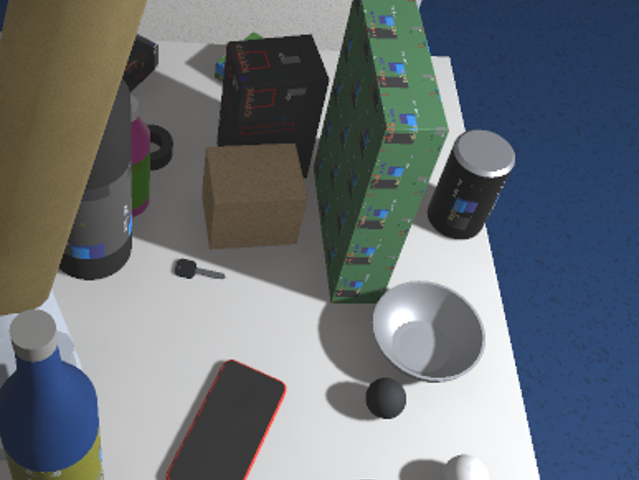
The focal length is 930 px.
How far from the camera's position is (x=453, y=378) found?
92.8 centimetres

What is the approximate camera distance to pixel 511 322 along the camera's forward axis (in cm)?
215.9

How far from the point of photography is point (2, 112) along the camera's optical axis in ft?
1.865

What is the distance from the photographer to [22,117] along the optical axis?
0.562 metres

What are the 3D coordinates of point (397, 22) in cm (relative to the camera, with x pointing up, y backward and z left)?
(20.1, -85.7, -7.1)

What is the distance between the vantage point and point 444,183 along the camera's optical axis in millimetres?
1028

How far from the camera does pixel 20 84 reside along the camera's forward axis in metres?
0.548

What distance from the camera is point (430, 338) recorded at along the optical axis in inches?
39.06

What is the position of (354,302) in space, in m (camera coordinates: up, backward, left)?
(-0.067, -1.004, -0.036)

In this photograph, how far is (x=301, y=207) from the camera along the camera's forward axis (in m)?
0.983
